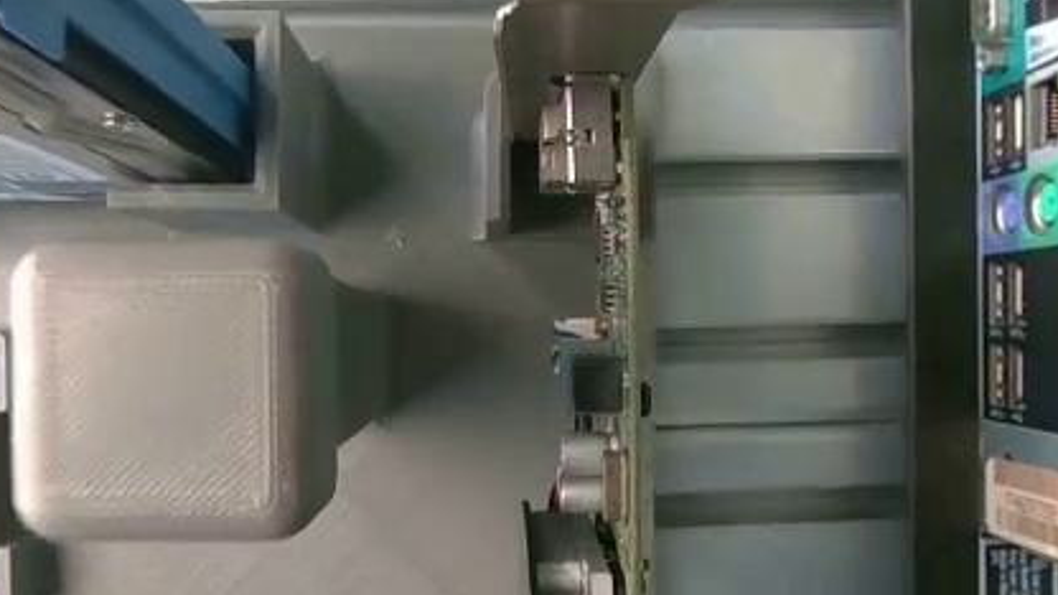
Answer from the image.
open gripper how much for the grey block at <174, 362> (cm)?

3.0

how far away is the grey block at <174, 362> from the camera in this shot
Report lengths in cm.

9.4

